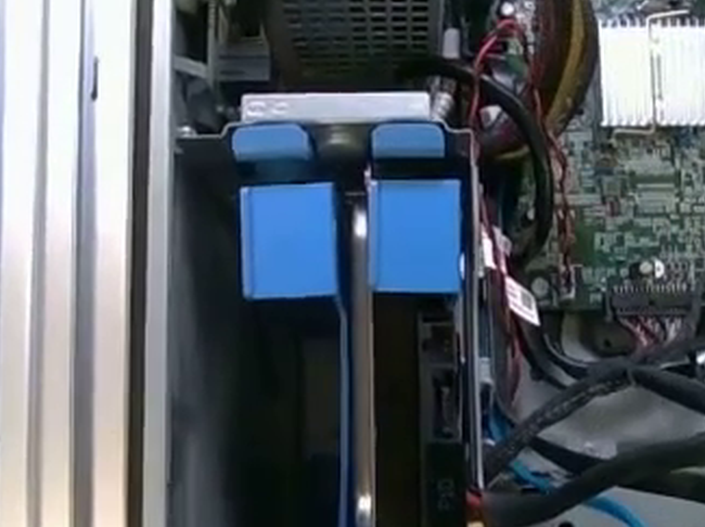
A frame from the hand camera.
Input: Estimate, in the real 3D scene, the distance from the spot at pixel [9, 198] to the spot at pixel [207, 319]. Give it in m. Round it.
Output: It's about 0.19 metres.
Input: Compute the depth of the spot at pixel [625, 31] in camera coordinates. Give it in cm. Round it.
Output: Its depth is about 34 centimetres.
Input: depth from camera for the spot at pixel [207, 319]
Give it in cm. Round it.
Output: Approximately 23 centimetres.
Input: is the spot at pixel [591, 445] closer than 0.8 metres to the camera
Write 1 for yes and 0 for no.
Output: 1
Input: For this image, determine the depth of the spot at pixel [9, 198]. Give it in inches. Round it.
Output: Looks like 15 inches.
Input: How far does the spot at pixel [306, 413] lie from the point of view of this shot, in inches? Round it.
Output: Maybe 13 inches.
